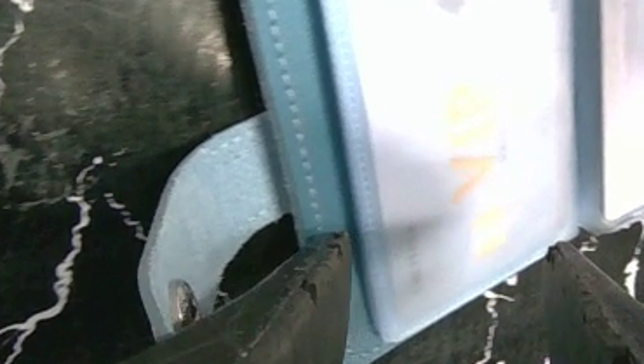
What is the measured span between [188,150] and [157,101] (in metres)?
0.011

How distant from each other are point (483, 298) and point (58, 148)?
4.41 inches

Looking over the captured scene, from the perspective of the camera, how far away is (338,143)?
0.141m

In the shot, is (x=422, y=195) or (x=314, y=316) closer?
(x=314, y=316)

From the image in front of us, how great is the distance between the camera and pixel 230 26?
13.5 centimetres

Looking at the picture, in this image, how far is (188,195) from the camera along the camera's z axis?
0.138 meters

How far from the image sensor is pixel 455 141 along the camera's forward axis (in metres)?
0.153

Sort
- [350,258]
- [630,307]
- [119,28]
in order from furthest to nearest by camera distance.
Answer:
[350,258] → [119,28] → [630,307]

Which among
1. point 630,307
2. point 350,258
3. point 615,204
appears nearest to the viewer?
point 630,307

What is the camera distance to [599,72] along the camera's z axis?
16.1cm

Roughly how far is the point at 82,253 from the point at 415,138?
63mm

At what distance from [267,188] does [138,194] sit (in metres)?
0.023

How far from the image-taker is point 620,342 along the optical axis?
87 millimetres

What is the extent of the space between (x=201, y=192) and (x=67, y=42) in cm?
3.3

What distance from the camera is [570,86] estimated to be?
164 mm

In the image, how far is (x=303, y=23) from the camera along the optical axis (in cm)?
13.0

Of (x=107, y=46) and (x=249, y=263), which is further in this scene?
(x=249, y=263)

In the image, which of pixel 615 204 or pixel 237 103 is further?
pixel 615 204

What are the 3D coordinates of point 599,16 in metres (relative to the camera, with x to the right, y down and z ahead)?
(0.060, -0.036, 0.154)

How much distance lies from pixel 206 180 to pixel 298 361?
0.044m

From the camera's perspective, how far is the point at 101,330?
0.144 m

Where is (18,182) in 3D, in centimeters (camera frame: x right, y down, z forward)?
(-4.7, 0.0, 12.8)

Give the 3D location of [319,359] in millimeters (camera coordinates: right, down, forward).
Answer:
(0, 28, 122)
